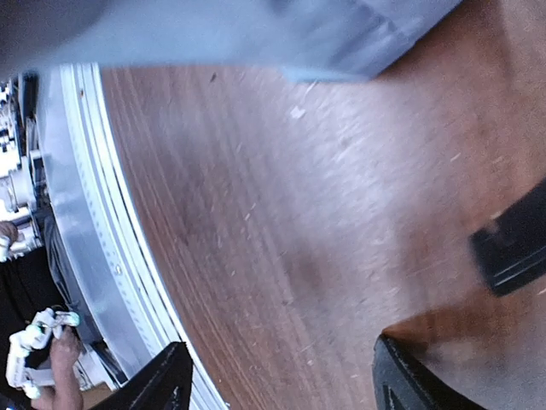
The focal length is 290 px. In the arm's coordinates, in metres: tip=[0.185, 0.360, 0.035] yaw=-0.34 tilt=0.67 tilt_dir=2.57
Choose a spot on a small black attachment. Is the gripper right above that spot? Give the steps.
Small black attachment: at (508, 248)
Going straight down, the gripper lands at: (316, 325)
Gap right in the picture ≈ 0.060 m
Gap up in the picture ≈ 0.049 m
Picture right, in the arm's axes = (cos(yaw), sin(yaw)) = (cos(-0.34), sin(-0.34)) = (0.943, -0.333)
Picture up, in the arm's axes = (-sin(yaw), cos(yaw)) = (0.333, 0.943)
Move = gap right × picture right + gap up × picture up = 0.060 × (0.943, -0.333) + 0.049 × (0.333, 0.943) = (0.073, 0.026) m
Target = tip + move = (0.185, 0.360) + (0.073, 0.026) = (0.258, 0.386) m
Length of the move = √(0.073² + 0.026²) = 0.077 m
Lined up (within 0.02 m)? 0.077 ≥ 0.02, so no
